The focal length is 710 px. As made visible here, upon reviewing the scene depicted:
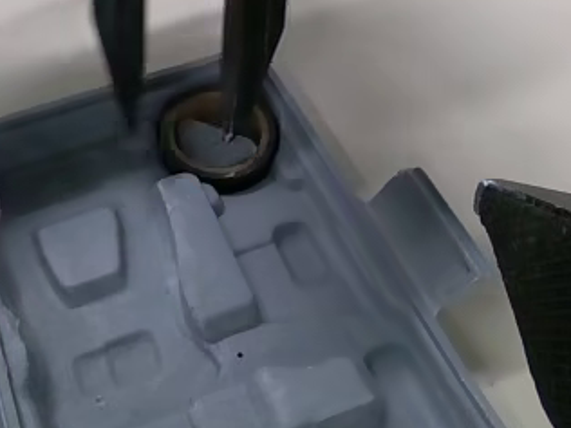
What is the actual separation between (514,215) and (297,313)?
0.127 meters

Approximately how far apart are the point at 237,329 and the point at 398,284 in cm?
4.9

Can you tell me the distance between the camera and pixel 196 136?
0.827ft

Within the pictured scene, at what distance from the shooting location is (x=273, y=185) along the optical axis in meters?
0.244

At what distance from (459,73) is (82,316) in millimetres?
175

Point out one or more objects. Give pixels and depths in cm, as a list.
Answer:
- tape roll (203, 168): 24.1 cm

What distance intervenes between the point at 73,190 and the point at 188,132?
1.82 inches

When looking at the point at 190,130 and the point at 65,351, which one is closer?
the point at 65,351

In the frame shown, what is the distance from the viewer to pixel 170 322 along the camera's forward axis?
0.704 feet

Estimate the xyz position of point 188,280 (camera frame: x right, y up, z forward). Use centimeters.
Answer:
(-3.0, -2.0, 21.7)

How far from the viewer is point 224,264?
22.1cm

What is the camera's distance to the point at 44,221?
230mm

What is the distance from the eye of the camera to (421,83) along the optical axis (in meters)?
0.285

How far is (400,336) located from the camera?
0.701 ft

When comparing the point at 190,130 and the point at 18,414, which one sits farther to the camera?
the point at 190,130

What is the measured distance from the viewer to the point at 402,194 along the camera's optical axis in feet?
0.720

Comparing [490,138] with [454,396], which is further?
[490,138]

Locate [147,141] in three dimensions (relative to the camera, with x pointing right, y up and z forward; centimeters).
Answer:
(-5.0, 2.6, 25.0)
